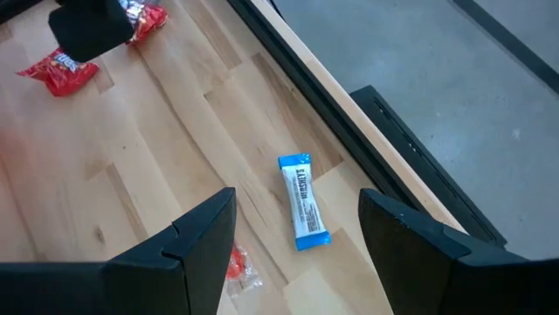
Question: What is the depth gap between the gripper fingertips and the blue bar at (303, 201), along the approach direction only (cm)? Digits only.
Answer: 15.1

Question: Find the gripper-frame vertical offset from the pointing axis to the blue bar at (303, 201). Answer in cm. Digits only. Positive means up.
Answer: -8.5

